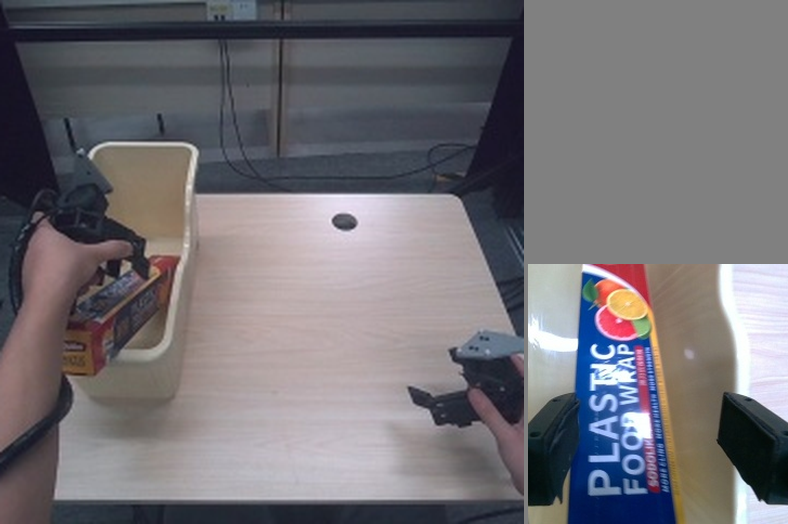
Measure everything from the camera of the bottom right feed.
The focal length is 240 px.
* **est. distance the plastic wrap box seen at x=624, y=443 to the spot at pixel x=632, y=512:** 3.4cm
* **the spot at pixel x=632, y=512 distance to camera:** 11.2cm
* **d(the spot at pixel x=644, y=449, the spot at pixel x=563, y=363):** 16.8cm
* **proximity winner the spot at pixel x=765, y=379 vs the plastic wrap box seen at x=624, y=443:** The plastic wrap box seen at x=624, y=443
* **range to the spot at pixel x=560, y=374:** 24.7cm
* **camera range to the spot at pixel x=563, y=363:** 24.7cm
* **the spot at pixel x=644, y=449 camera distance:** 12.5cm
